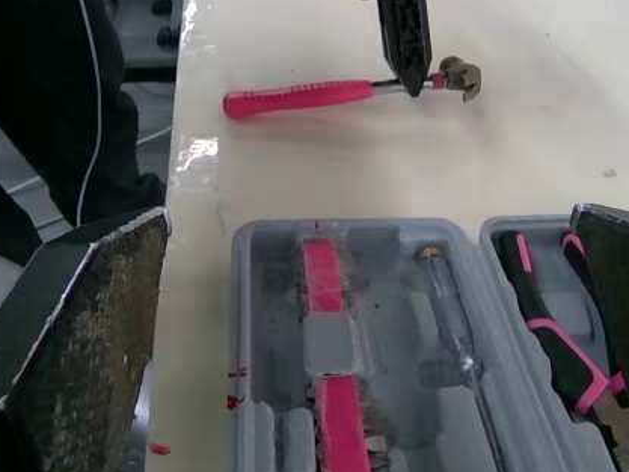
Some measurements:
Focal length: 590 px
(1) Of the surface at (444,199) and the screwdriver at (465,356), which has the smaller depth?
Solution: The screwdriver at (465,356)
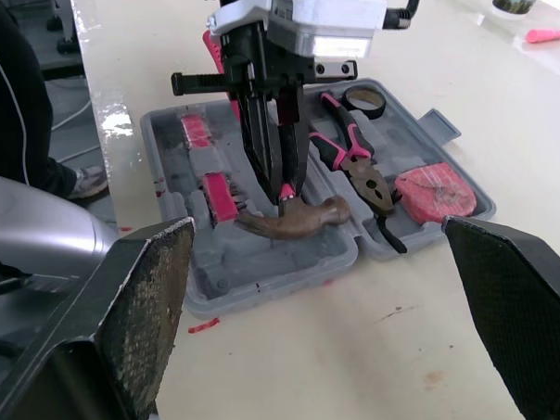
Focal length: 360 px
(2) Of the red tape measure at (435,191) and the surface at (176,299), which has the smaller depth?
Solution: The surface at (176,299)
